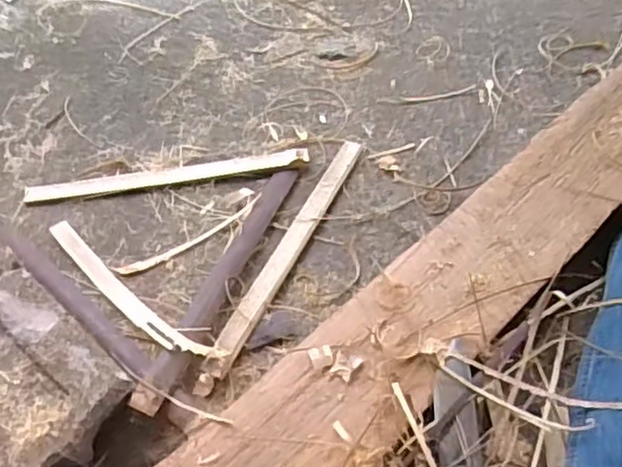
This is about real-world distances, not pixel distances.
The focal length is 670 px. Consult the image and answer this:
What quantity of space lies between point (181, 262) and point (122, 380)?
0.195 metres

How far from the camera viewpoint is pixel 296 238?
2.486 ft

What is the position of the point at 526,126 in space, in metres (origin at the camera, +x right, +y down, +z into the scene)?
(0.279, -0.138, 0.860)

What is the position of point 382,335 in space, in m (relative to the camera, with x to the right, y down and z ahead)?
(0.068, 0.097, 0.631)

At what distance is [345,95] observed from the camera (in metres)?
0.888

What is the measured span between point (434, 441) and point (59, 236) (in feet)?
1.554

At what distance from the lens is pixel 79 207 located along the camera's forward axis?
0.795m

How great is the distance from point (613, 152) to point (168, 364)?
0.541 meters

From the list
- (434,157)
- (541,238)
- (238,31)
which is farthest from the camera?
(238,31)

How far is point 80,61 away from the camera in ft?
3.010

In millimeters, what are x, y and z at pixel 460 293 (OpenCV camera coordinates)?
(151, 61, 677)

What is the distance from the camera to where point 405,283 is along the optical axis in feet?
2.243

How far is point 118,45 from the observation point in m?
0.934

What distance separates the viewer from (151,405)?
63.8 cm

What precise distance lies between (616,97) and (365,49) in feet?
1.091

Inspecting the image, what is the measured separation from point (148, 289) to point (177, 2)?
471mm

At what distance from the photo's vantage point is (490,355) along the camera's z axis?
642mm

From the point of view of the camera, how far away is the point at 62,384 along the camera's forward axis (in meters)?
0.583

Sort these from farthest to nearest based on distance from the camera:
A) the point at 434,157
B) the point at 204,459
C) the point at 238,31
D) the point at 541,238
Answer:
the point at 238,31, the point at 434,157, the point at 541,238, the point at 204,459

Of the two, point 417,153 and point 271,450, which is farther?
point 417,153

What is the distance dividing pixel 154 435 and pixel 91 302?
0.167m

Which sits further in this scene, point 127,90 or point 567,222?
point 127,90
